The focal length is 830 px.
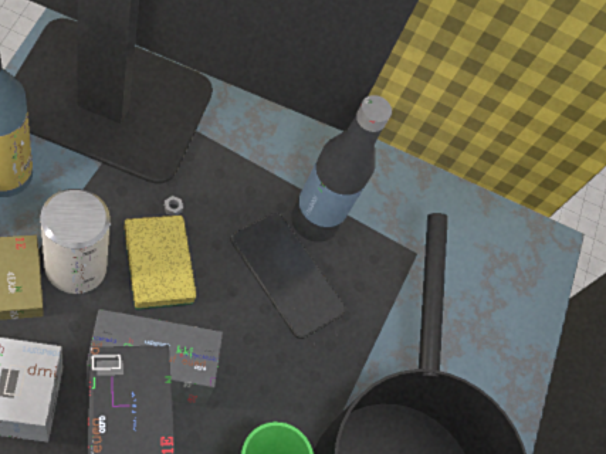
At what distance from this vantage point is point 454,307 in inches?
39.51

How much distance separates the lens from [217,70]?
0.90 metres

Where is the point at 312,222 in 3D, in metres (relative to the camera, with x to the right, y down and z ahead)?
(0.011, -0.005, 0.960)

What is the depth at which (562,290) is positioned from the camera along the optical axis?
105.3 cm

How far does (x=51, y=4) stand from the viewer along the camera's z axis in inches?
35.28

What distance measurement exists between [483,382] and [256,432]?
0.32m

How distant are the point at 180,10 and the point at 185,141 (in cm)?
19.7

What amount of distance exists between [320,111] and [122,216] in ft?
0.83

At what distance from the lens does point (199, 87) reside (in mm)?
1046

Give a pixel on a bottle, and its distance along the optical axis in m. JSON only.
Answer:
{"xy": [341, 173], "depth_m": 0.871}

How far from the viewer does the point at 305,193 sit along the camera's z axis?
3.093 ft

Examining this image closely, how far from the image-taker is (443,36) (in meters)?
1.08

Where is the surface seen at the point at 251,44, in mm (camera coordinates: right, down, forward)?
(-52, -183, 854)

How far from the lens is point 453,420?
901 millimetres
